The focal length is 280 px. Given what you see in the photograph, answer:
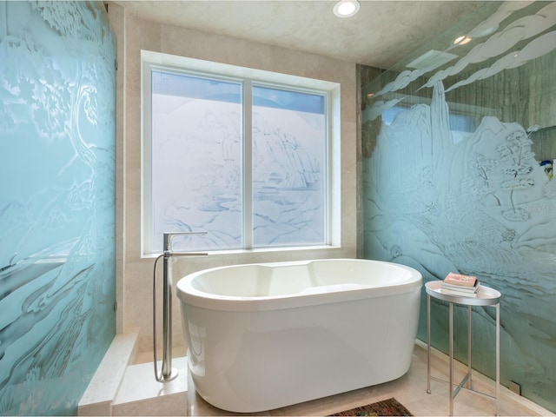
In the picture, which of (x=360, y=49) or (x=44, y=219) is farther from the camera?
(x=360, y=49)

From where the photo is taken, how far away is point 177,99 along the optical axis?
2.46 meters

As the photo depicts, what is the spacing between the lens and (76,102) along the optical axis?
1316mm

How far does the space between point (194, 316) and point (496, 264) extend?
70.6 inches

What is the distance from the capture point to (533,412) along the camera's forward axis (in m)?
1.48

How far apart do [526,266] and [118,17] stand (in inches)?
123

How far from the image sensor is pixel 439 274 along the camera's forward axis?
212 centimetres

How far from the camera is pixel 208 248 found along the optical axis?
8.22 feet

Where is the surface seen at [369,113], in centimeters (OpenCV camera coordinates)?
(91, -95, 282)

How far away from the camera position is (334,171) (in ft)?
9.57

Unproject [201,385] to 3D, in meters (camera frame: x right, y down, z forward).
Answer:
(-0.41, 0.95, 1.53)

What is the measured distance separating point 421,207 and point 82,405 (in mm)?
2461

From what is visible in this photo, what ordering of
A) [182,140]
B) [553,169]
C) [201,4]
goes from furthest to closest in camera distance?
[182,140] → [201,4] → [553,169]

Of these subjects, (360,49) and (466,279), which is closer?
(466,279)

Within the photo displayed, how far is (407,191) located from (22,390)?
254cm

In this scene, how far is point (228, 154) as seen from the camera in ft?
8.47

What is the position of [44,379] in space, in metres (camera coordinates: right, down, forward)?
(-0.83, 0.61, 1.01)

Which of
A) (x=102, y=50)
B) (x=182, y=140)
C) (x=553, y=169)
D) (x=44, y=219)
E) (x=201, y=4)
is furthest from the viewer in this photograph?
(x=182, y=140)

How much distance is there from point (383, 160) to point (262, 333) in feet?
6.49

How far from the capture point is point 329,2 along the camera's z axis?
2.01 metres

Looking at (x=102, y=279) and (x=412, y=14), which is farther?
(x=412, y=14)

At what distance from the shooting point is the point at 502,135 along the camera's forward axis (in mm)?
1688

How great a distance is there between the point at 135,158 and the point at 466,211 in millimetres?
2423
